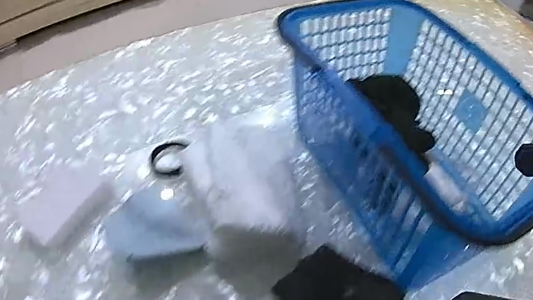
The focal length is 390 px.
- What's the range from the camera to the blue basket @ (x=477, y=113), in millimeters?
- It's roughly 313 mm from the lens.
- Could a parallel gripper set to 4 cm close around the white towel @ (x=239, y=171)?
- no
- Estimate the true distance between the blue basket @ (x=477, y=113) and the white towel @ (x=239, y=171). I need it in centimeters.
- Around 24.3 cm.
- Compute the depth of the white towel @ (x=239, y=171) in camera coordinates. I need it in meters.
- It's about 0.344 m away.
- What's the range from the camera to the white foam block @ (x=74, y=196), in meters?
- 0.360 m from the camera.
